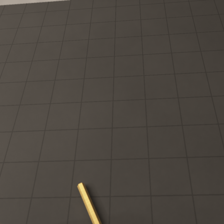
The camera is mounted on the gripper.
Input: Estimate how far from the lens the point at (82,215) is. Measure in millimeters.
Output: 154 millimeters.
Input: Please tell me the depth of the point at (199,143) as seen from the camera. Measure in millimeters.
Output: 172 millimeters.
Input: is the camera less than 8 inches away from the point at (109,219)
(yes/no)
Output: Yes.
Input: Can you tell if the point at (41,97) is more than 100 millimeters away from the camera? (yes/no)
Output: Yes.
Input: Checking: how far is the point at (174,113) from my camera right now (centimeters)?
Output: 18.7 centimeters.
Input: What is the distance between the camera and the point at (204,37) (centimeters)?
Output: 22.9 centimeters.
